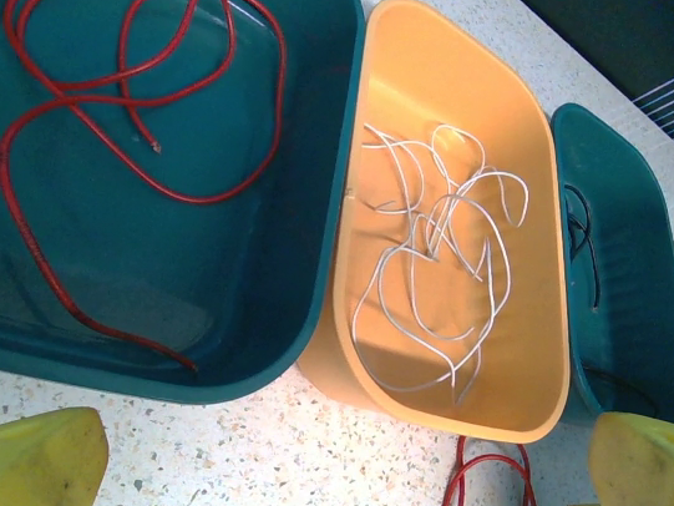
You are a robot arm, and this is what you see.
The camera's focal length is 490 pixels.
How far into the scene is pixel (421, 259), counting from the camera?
Roughly 320 millimetres.
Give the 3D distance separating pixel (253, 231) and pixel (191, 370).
Roughly 77 millimetres.
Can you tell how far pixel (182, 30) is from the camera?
Roughly 244 millimetres.
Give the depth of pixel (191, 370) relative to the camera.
Roughly 210 millimetres.
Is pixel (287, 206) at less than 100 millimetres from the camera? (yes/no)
No.
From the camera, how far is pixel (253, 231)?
Roughly 251 millimetres.
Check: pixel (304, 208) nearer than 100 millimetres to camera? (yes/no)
No.
